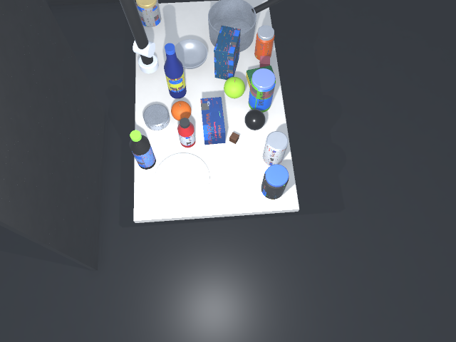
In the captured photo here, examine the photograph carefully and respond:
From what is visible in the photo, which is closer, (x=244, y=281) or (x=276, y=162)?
(x=276, y=162)

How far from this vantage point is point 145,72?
1.401 m

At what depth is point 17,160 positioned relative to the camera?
119.6 centimetres

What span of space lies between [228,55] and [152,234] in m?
1.049

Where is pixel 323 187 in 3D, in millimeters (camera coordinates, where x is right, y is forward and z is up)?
(499, 2087, -84)

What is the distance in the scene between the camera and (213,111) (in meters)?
1.267

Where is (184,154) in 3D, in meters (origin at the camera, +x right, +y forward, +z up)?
(-0.138, 1.275, 0.054)

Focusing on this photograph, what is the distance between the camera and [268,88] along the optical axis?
122.9cm

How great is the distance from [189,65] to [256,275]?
1040 mm

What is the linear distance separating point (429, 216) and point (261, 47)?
4.296ft

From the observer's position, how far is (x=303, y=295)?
1.879 metres

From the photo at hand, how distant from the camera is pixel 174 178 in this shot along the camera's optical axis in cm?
125.7

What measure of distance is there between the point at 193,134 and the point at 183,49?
382 mm

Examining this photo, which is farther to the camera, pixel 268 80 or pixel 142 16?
pixel 142 16

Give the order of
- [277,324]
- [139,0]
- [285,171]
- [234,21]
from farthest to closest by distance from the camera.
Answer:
[277,324] → [234,21] → [139,0] → [285,171]

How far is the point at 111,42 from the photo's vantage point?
242.8cm

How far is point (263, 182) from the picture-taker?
118.2 cm
